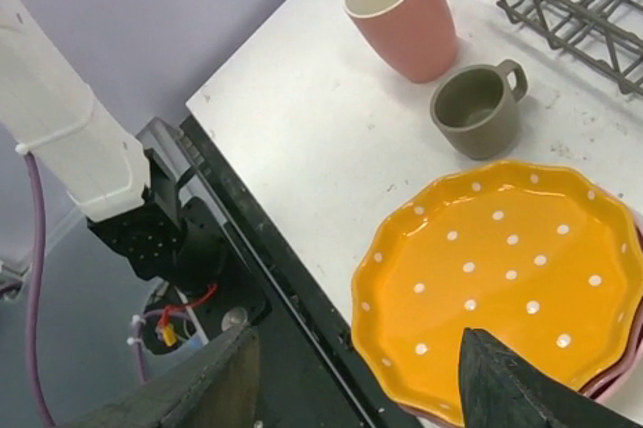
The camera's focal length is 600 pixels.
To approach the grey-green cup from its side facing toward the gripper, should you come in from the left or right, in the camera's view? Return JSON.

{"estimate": "left"}

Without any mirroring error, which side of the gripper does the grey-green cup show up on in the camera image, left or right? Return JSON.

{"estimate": "right"}

